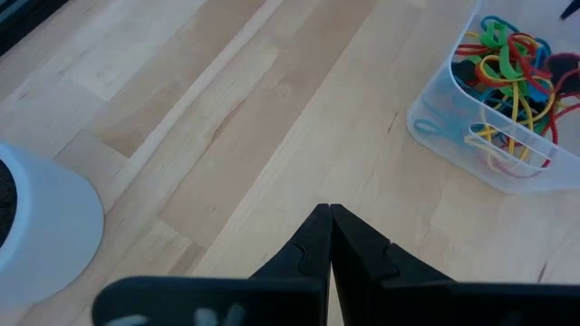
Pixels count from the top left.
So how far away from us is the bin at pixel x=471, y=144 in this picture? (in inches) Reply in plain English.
9.0 inches, roughly.
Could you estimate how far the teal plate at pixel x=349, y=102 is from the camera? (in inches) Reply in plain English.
I don't see a teal plate.
